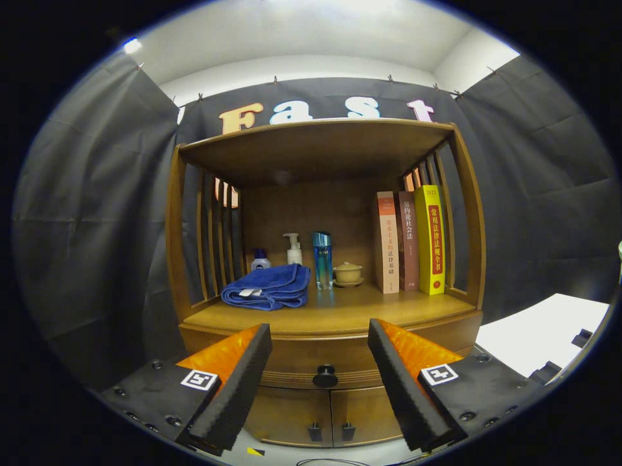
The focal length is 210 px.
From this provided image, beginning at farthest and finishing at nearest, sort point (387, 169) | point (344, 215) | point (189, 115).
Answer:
1. point (189, 115)
2. point (344, 215)
3. point (387, 169)

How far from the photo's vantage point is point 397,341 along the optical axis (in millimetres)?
103

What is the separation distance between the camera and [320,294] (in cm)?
53.3

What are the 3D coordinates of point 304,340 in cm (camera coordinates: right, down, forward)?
(-1.0, 18.9, 28.5)

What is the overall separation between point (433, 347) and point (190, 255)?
46.31 inches

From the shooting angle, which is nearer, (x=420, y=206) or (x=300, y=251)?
(x=420, y=206)

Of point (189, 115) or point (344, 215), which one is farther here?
point (189, 115)

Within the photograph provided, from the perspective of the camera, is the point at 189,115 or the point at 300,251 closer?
the point at 300,251

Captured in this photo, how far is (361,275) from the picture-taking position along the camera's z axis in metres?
0.651

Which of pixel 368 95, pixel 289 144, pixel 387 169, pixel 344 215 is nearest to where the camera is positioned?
pixel 289 144

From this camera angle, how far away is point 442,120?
2.989 ft

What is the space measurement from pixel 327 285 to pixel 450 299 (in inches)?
13.88

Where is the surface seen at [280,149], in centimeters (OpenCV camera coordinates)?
(-6.7, -21.5, 43.6)

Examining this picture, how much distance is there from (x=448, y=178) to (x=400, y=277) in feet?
2.314

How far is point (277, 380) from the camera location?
278 mm

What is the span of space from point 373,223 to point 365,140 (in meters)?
0.288

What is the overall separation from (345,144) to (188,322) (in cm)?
53.2

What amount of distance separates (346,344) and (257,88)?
1713mm

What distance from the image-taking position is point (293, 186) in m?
0.698

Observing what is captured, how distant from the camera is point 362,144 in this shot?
1.378ft

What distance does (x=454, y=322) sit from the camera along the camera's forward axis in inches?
10.34

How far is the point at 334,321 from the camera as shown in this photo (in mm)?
337

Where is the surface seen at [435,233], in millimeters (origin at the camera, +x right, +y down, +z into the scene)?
(273, 0, 412)
